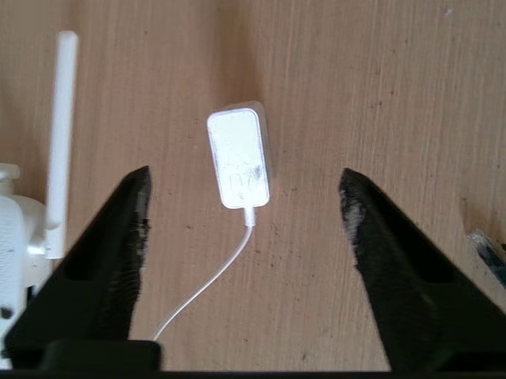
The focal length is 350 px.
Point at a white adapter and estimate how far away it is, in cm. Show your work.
Position in the image: (236, 125)
Opposite edges: (233, 105), (250, 207)
Span in pixels = √((250 − 233)² + (207 − 105)²) = 103 px
True span ≈ 6.0 cm
Distance from the camera = focal length × true span / span in pixels = 350 × 6.0 / 103 = 20.4 cm
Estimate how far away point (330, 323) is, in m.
0.23
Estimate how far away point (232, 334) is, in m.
0.25
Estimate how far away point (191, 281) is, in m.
0.26
